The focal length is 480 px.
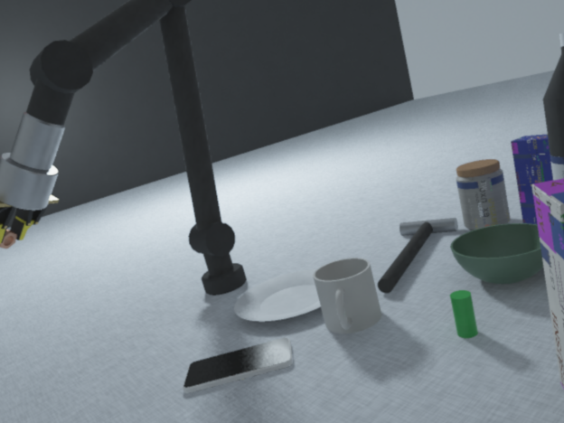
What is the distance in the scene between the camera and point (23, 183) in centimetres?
67.9

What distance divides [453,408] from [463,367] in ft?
0.226

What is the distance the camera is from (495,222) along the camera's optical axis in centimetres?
87.8

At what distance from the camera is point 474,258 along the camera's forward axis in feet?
2.116

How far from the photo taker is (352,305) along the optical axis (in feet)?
2.099

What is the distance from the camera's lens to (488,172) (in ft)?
2.827

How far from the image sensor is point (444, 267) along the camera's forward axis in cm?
78.0

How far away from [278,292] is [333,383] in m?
0.317

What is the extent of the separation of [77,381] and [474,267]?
59.9cm

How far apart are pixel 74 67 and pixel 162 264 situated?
0.702m

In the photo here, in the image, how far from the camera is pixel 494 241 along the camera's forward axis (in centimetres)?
74.4

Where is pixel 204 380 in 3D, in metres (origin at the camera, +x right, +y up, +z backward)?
(-0.098, -0.214, -0.613)

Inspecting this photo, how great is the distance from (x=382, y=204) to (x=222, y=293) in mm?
550

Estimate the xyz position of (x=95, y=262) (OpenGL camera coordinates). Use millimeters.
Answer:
(-578, -159, -1511)

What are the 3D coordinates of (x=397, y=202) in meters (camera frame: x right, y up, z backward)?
(0.305, 0.024, -1.270)

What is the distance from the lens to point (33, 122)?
26.29 inches

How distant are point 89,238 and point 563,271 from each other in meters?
1.926

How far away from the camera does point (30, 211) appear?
28.90 inches
